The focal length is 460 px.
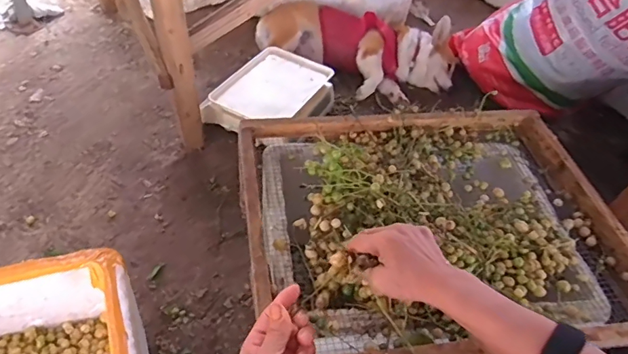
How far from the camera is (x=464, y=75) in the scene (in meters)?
1.558

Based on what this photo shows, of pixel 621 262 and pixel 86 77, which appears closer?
pixel 621 262

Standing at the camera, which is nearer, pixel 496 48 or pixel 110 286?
pixel 110 286

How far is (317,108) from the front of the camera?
4.345 ft

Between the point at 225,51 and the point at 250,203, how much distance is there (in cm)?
99.0

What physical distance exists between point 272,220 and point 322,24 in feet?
3.162

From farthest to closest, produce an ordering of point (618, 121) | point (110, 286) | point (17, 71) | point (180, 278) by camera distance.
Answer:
point (618, 121), point (17, 71), point (180, 278), point (110, 286)

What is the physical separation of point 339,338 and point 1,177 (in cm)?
94.2

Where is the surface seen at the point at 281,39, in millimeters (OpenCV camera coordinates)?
(-109, -430, 1479)

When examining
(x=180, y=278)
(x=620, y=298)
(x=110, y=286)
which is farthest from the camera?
(x=180, y=278)

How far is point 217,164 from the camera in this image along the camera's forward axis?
1209mm

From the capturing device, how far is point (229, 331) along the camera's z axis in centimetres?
88.7

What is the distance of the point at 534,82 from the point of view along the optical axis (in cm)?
136.0

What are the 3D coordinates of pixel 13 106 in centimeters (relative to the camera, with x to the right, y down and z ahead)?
(-82.6, -19.2, 122.2)

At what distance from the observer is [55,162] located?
3.658 feet

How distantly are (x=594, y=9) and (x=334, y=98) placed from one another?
0.657 metres

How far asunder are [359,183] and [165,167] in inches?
25.19

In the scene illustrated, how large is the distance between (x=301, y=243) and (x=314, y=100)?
2.272 ft

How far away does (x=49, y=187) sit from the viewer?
3.483 feet

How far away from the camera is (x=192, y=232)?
104.8cm

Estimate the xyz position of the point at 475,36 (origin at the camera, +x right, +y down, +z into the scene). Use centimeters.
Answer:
(48.8, -42.6, 148.1)

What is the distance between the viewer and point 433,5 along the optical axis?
2.079m

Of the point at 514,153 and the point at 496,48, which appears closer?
the point at 514,153
